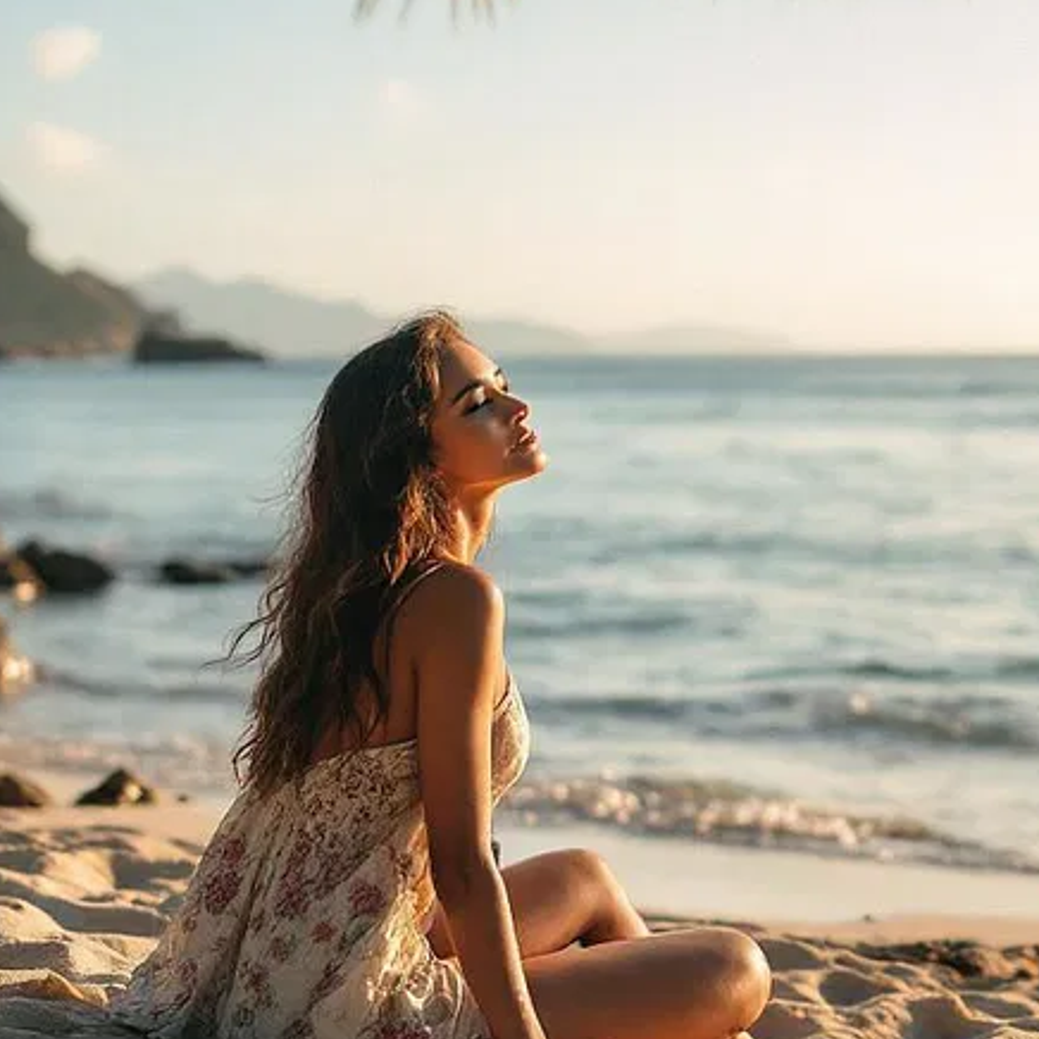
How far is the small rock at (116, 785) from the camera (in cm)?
789.5
